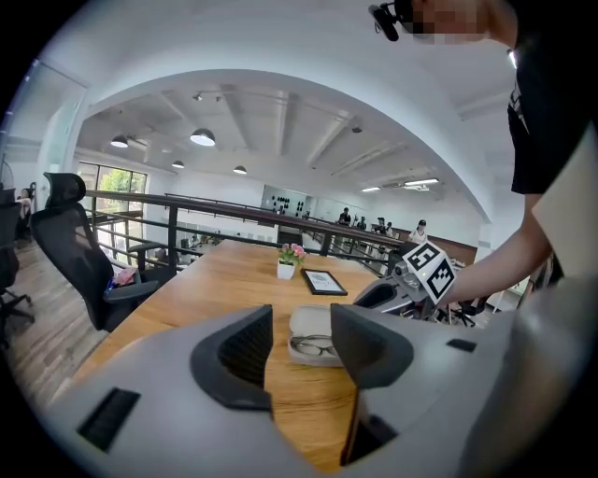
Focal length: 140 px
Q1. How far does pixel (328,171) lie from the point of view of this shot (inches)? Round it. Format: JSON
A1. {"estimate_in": 218}

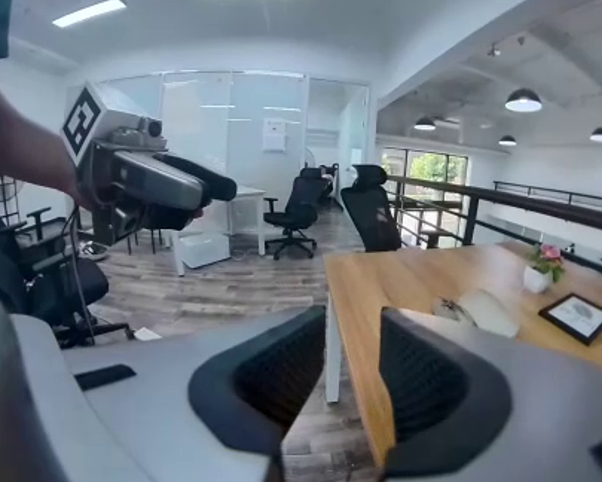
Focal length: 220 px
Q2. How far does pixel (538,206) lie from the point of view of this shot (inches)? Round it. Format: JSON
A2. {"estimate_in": 28}

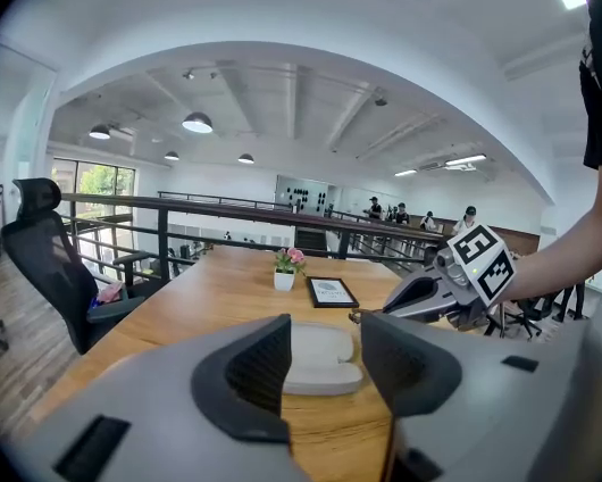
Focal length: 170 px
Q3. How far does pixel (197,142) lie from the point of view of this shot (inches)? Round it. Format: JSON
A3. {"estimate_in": 203}

